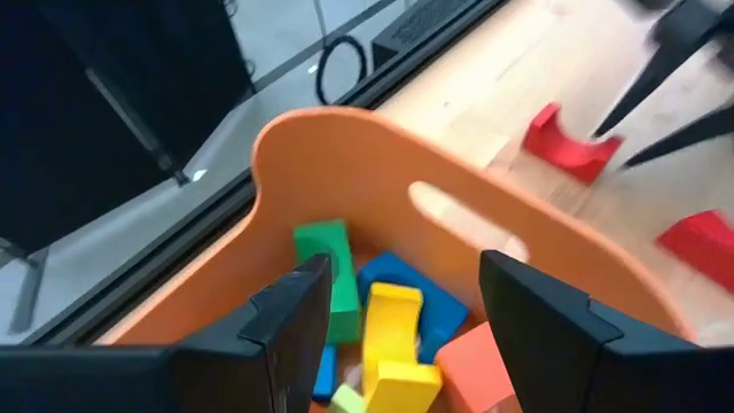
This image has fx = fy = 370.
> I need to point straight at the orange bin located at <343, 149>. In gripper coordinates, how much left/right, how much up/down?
The gripper should go 23 mm to the left and 22 mm up.
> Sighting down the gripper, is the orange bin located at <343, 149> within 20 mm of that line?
no
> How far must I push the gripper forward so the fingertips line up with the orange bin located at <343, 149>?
Still 80 mm.
